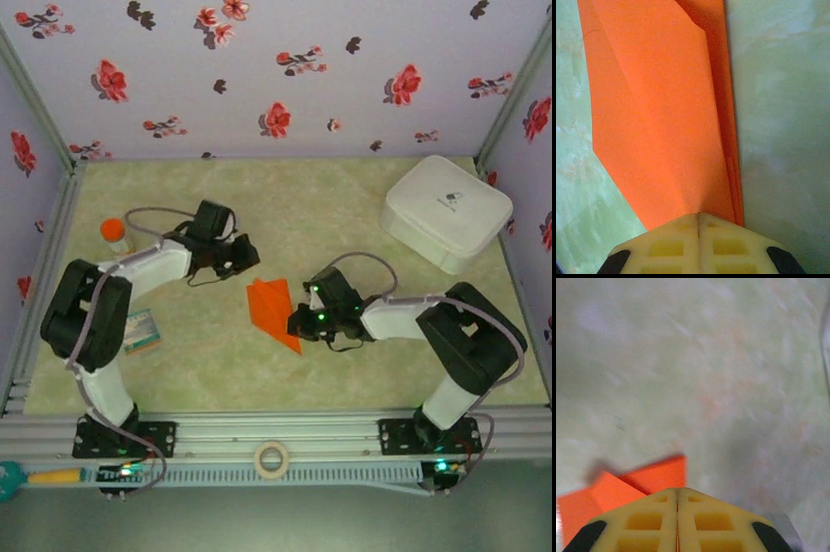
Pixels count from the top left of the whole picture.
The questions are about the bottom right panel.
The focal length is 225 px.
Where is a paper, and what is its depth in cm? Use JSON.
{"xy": [658, 475], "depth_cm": 17.3}
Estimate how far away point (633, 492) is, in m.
0.156
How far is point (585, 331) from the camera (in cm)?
12.5
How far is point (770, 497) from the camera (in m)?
0.309
